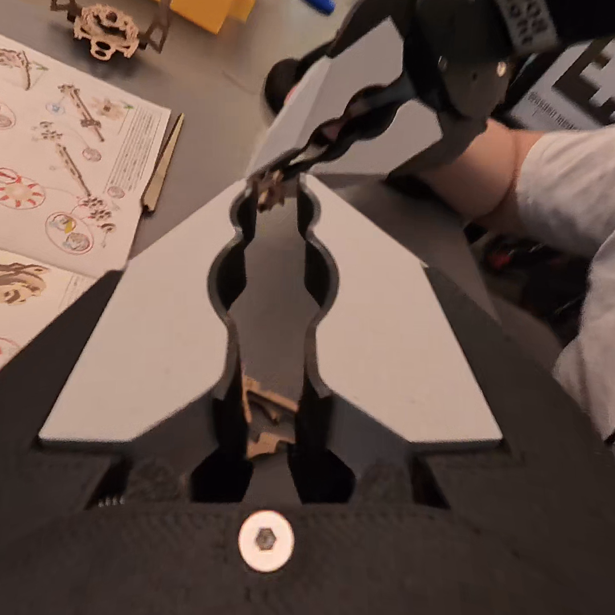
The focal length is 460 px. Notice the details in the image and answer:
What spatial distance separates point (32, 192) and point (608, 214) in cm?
42.8

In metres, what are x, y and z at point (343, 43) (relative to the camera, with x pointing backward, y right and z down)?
(-0.185, 0.016, -0.117)

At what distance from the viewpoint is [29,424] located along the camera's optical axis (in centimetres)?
6.8

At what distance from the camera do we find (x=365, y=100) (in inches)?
9.28

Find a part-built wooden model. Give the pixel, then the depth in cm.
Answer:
(108,24), 27.9 cm

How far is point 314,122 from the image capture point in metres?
0.184

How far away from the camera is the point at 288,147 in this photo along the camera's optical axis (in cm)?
18.1

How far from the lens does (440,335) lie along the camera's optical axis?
0.274 feet

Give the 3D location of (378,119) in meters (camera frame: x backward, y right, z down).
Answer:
(-0.213, 0.035, -0.093)

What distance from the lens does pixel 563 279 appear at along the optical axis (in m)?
2.095

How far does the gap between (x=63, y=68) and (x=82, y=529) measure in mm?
297

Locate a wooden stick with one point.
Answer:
(162, 166)

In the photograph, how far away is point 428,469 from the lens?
6.7cm

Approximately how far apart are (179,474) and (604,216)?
1.416ft

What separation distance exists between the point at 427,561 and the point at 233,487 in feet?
0.481

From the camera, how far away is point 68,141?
231 millimetres
